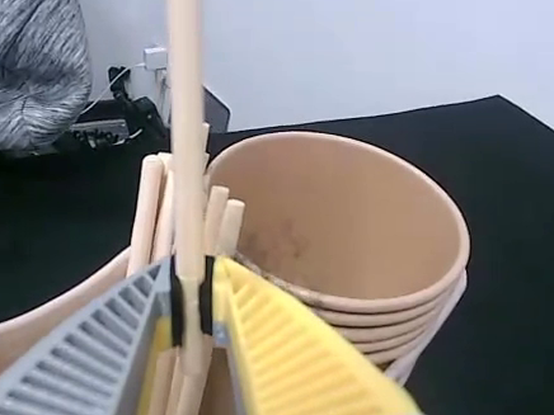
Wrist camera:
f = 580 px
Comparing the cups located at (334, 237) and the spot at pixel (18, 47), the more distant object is the spot at pixel (18, 47).
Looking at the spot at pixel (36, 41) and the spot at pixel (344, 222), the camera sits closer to the spot at pixel (344, 222).
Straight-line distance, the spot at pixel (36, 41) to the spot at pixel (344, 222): 11.2 inches.
